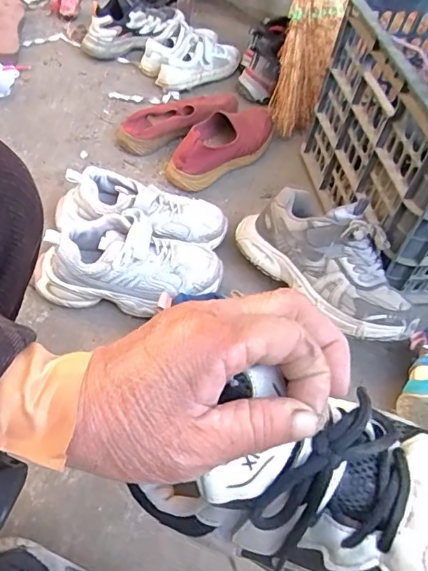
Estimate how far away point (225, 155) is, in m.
0.83
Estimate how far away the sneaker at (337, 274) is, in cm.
65.0
